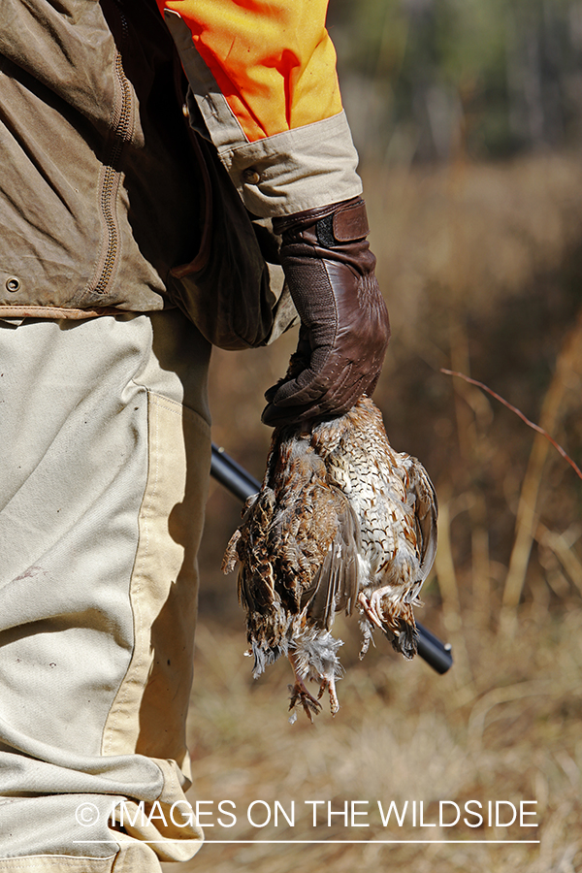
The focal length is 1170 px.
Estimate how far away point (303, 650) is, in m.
0.880
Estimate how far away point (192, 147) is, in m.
0.936
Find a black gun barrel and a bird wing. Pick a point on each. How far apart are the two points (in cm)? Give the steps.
Black gun barrel: at (251, 486), depth ~ 116.1 cm
Bird wing: at (336, 569), depth ~ 86.3 cm
Difference in the image plane ~ 8.7 cm
Depth difference = 116.1 - 86.3 = 29.8 cm
Total distance = sqrt(difference in the image plane**2 + depth difference**2) = sqrt(8.7**2 + 29.8**2) = 31.0 cm
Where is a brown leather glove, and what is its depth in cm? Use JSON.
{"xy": [330, 313], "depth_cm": 86.9}
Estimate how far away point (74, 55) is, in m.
0.860
